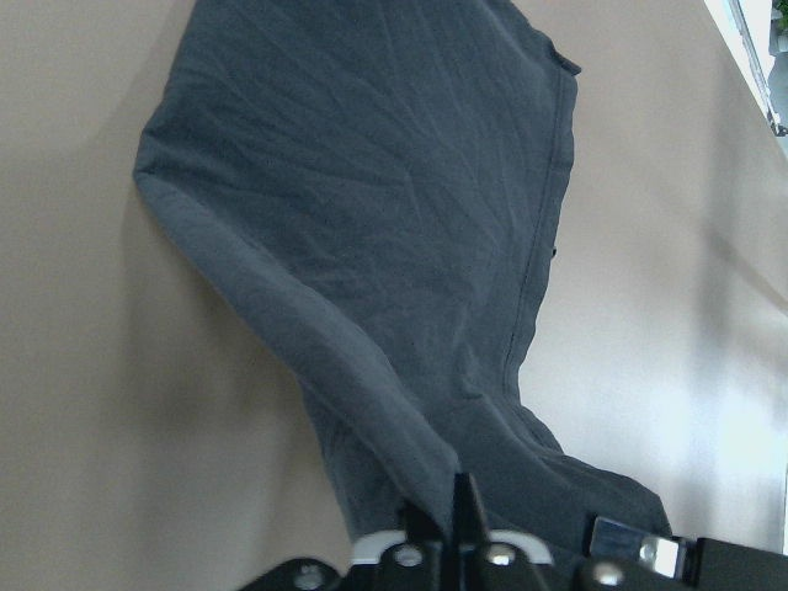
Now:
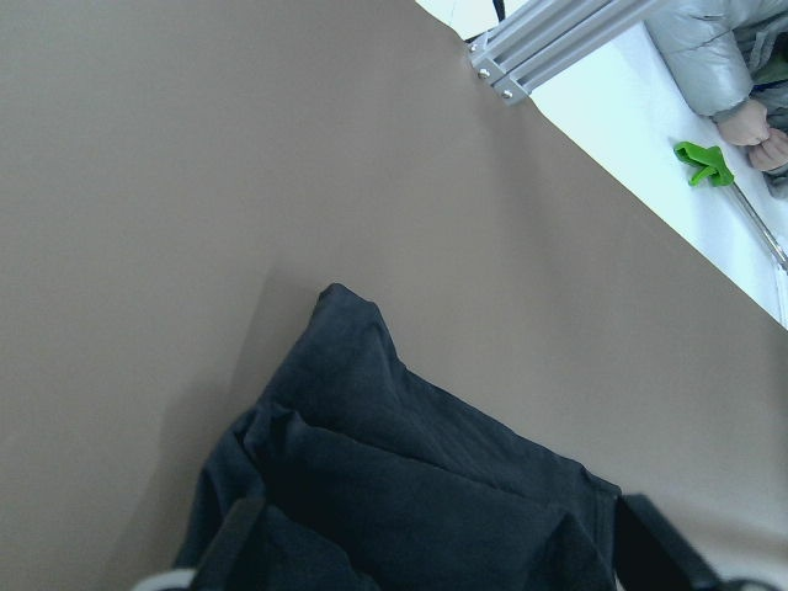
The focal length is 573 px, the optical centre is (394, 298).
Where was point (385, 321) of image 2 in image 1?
out of view
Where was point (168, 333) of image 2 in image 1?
out of view
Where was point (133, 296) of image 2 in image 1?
out of view
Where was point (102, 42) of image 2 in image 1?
out of view
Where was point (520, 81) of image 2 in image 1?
out of view
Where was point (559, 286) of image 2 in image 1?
out of view
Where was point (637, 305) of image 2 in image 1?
out of view
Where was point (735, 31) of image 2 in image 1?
out of view
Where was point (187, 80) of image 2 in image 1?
out of view
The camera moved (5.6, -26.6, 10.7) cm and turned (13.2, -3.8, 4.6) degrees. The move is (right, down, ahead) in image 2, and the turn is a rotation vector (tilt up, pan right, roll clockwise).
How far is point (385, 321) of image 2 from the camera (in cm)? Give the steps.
Match in image 1: out of view, so can't triangulate
Depth by eye ≈ 40.1 cm
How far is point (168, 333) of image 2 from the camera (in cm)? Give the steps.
Match in image 1: out of view, so can't triangulate
Depth by eye ≈ 30.3 cm
